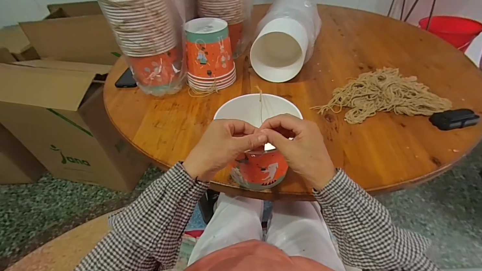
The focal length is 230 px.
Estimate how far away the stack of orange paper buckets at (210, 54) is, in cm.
73.6
